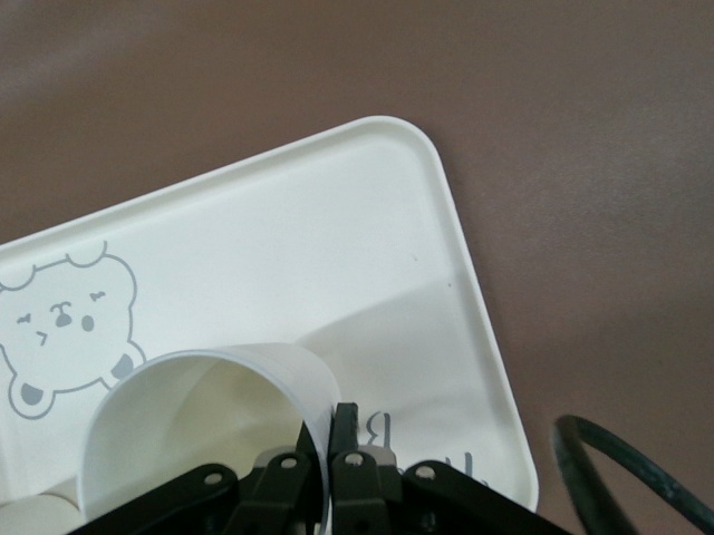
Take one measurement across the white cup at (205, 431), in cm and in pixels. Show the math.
Actual span: about 7.9 cm
Edges: (90, 429), (328, 435)
Span in the image = sqrt((328 - 90)^2 + (435 - 429)^2) = 238 px
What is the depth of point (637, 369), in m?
0.208
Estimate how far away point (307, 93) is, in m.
0.241
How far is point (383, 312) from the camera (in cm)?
22.6
